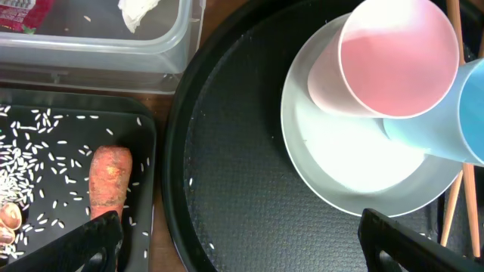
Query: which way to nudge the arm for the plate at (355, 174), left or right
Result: I'm going with right.
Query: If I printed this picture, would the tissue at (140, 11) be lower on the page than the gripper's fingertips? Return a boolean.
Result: False.
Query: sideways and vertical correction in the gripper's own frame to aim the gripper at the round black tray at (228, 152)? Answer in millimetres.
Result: Move 13 millimetres left and 41 millimetres down.
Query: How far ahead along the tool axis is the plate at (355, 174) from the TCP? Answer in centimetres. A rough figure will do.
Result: That'd be 13 centimetres.
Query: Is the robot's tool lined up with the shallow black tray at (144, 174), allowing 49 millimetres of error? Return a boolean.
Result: False
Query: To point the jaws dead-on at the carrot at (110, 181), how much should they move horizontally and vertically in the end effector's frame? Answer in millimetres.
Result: To center the carrot at (110, 181) on the tool axis, the gripper moves 103 millimetres left and 44 millimetres down.
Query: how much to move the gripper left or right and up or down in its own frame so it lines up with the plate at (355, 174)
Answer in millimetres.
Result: The in-plane displacement from the gripper axis to the plate at (355, 174) amounts to 111 millimetres right and 66 millimetres down.
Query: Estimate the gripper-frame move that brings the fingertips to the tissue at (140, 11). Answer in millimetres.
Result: It's 85 millimetres left, 76 millimetres up and 159 millimetres forward.
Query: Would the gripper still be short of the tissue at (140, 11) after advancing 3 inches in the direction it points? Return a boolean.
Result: True
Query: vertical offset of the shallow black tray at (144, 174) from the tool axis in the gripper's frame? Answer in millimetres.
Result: The gripper should go 55 millimetres down.
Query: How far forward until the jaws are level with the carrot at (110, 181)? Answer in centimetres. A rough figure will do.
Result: 8 centimetres more.
